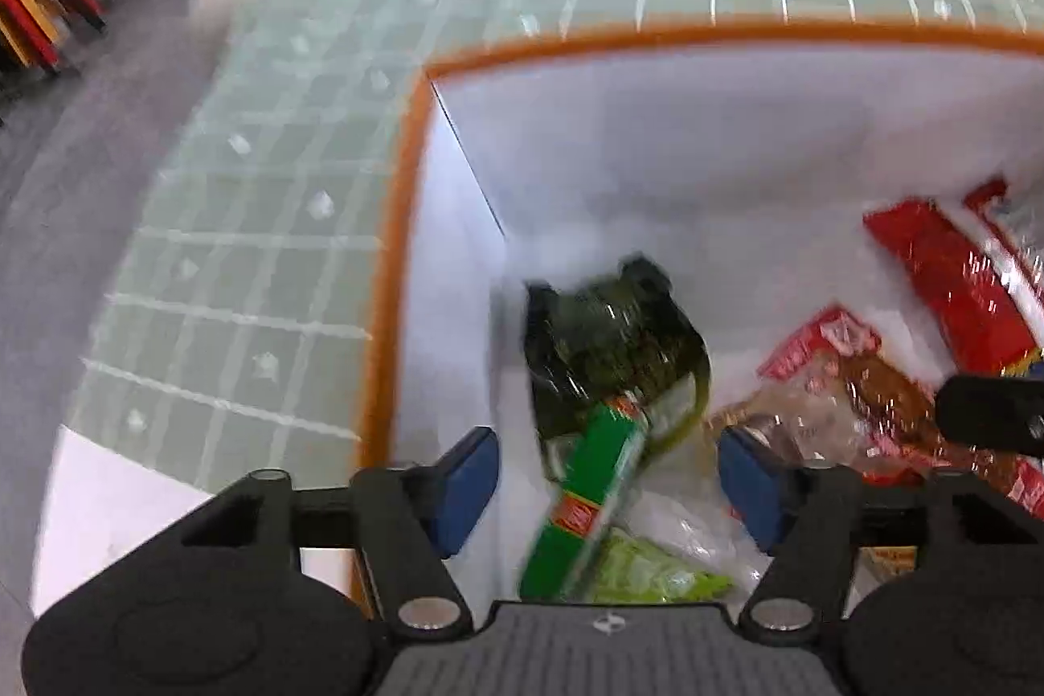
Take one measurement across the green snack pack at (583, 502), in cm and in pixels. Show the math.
True span ≈ 1.9 cm
Edge pixels: (561, 492), (611, 515)
Apparent span = √((611 − 561)² + (515 − 492)²) = 55 px
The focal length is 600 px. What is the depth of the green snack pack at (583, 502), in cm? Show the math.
Distance = focal length × true span / apparent span = 600 × 1.9 / 55 = 20.7 cm
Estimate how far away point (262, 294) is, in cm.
29.1
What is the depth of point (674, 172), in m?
0.244
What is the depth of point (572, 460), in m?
0.211
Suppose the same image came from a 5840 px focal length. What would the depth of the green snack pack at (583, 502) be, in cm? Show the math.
Distance = focal length × true span / apparent span = 5840 × 1.9 / 55 = 201.7 cm
